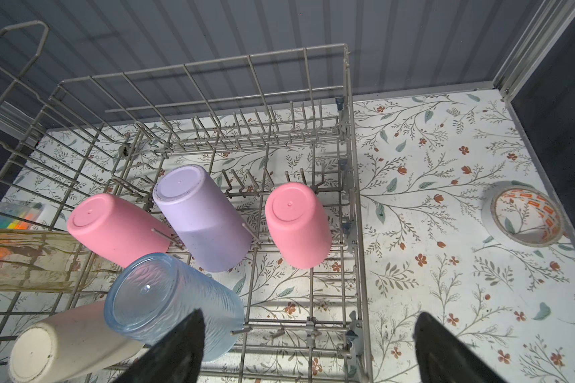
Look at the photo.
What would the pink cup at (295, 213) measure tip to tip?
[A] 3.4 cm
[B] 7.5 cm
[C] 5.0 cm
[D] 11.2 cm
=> D
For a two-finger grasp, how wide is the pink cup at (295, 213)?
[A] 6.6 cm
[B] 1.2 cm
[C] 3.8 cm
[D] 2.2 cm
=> A
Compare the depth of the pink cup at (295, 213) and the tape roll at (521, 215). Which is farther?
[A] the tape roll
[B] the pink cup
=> A
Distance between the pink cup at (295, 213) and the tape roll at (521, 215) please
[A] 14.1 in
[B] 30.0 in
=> A
